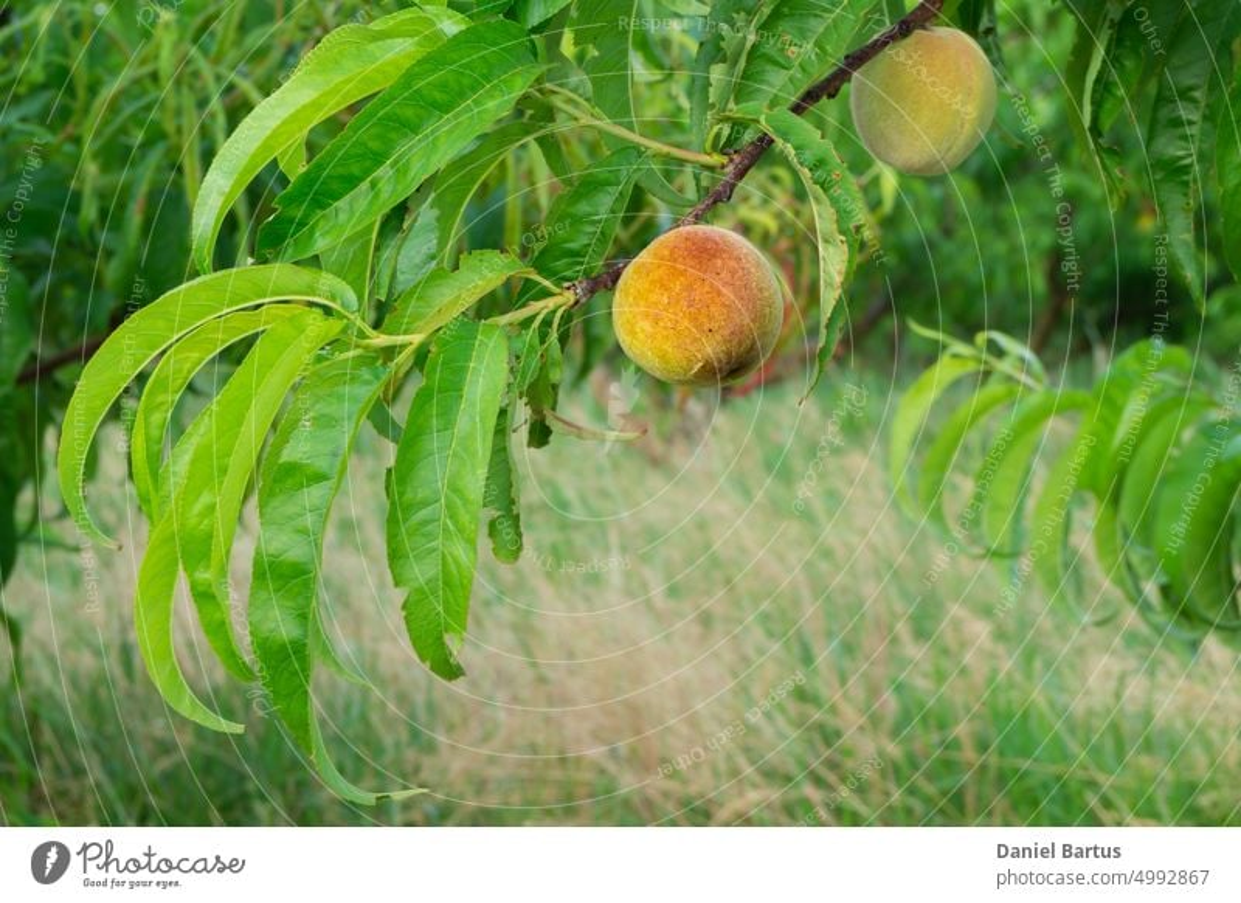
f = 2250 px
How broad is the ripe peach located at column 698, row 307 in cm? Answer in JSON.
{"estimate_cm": 5.9}
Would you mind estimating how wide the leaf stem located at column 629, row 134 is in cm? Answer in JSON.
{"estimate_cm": 0.5}
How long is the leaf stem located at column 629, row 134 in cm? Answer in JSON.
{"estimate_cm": 6.8}
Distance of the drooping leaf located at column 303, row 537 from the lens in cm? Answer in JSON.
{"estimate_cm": 73.5}
